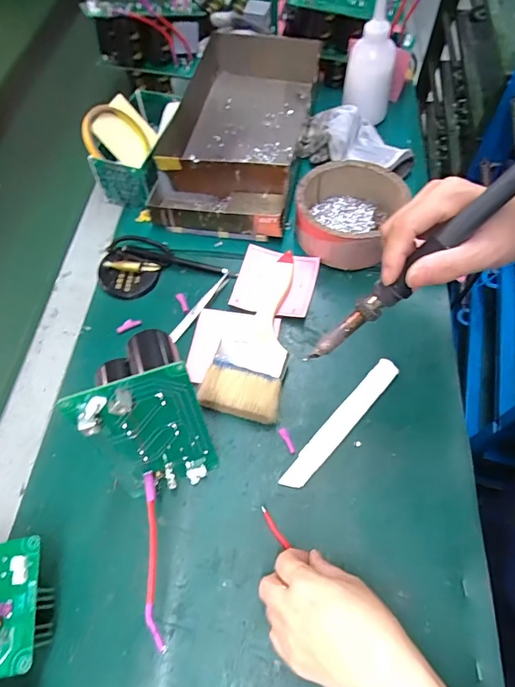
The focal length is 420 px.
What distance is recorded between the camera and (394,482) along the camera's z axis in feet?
1.197

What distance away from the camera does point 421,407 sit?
394 mm

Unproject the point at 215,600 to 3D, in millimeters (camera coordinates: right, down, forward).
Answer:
(-33, 203, 328)

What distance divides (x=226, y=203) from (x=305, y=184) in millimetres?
98

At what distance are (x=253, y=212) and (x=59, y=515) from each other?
14.09 inches

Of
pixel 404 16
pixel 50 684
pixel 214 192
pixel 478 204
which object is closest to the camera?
pixel 478 204

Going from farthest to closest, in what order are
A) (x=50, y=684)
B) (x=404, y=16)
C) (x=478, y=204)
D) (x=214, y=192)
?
(x=404, y=16)
(x=214, y=192)
(x=50, y=684)
(x=478, y=204)

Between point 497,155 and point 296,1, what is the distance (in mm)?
489

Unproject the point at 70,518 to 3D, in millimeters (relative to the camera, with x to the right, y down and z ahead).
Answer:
(-161, 150, 357)

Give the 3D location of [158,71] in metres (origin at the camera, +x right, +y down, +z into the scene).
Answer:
(-0.139, -0.382, 0.585)

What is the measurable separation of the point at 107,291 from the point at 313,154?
12.68 inches

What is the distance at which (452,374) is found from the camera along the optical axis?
0.404 m

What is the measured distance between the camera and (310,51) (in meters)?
0.592

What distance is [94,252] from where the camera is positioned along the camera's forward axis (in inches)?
19.61

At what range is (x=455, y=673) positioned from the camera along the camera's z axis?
0.978 ft

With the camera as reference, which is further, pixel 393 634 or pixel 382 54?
pixel 382 54

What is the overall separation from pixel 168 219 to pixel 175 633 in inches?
16.10

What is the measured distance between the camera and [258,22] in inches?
24.49

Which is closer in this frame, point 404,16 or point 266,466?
point 266,466

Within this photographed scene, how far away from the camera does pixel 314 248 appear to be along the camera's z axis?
18.38 inches

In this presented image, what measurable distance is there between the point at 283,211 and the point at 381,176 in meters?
0.122

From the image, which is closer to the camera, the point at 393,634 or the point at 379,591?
the point at 393,634

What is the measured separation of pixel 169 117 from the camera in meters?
0.539
